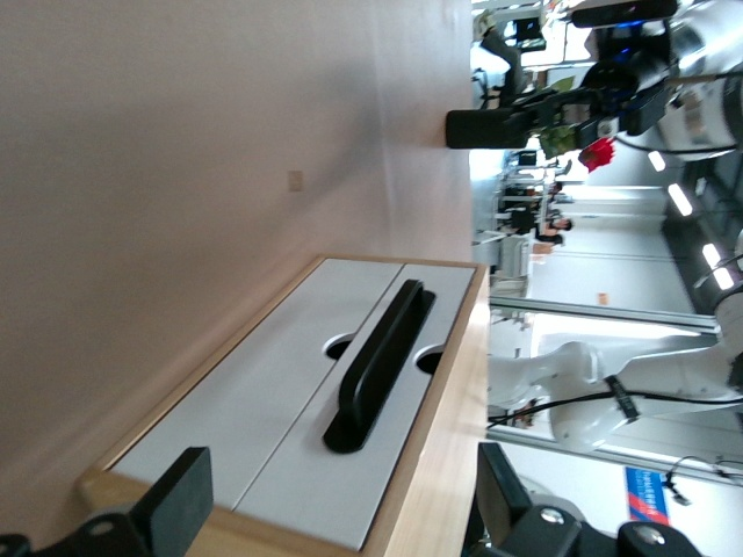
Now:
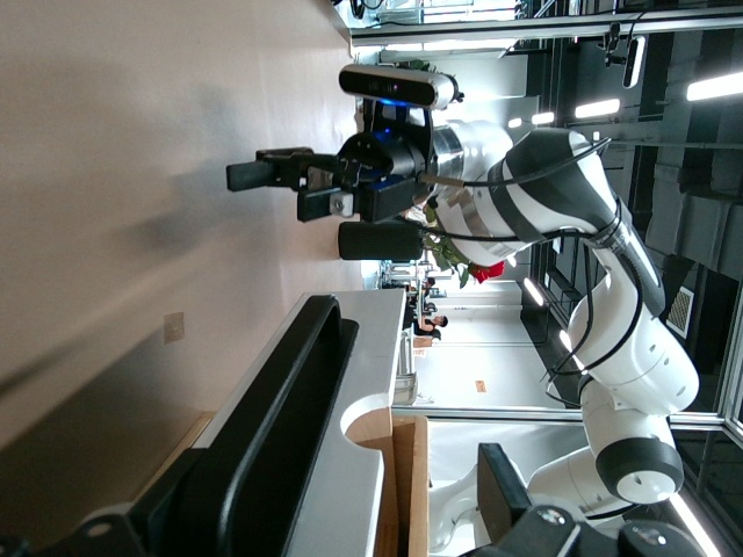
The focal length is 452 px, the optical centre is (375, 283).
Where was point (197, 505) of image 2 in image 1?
on the gripper
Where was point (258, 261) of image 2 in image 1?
[363, 139]
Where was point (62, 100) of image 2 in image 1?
[215, 0]
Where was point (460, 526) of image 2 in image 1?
[536, 388]
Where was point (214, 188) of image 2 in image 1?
[325, 71]
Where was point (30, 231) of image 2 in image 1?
[203, 97]
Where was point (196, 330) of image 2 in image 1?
[312, 187]
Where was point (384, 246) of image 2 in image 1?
[490, 135]
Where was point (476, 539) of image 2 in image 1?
[550, 401]
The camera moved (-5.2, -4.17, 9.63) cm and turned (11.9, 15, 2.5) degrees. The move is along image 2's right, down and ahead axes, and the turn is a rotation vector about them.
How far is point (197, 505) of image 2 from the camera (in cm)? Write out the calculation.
Match in image 1: it moves with the camera, so can't triangulate
Depth by eye ≈ 12.4 cm
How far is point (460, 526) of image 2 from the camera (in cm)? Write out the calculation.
Match in image 1: (536, 388)
Lens distortion: small
Without the rotation = (536, 388) rotated by (-11.9, -15, -2.5) degrees = (424, 479)
Parallax in y = 479 − 526 = -47 px
Pixels from centre = 479 − 283 = 196 px
Depth = (focal length × move down − pixels from centre × move ahead) / parallax = (452 × (-4.17) − 196 × 9.63) / (-47) = (-1884.84 − 1887.48) / (-47) = -3772.32 / (-47) = 80.3 cm
